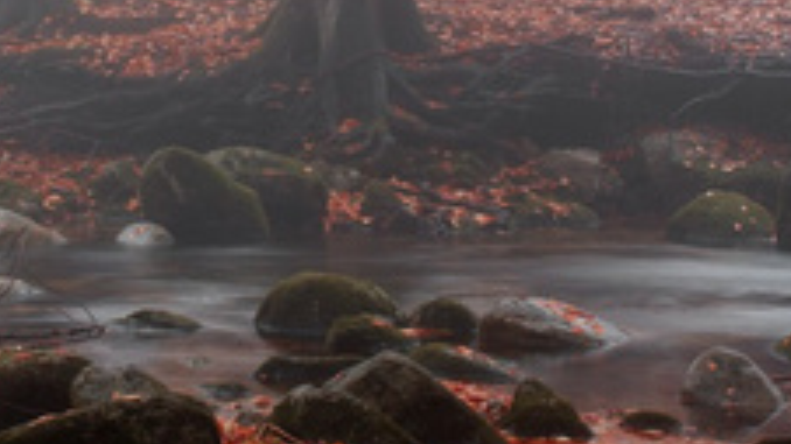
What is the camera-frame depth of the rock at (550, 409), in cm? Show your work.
Opposite edges: (514, 385), (592, 437)
Physical size across the line of sight ≈ 39.2 cm
Apparent size = √((592 - 514)² + (437 - 385)²) = 94 px
Focal length ≈ 1440 px
Depth = focal length · physical size / apparent size = 1440 · 39.2 / 94 = 600.5 cm
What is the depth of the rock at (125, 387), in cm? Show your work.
Opposite edges: (71, 400), (167, 386)
Physical size across the line of sight ≈ 38.3 cm
Apparent size = √((167 - 71)² + (400 - 386)²) = 97 px
Depth = focal length · physical size / apparent size = 1440 · 38.3 / 97 = 568.6 cm
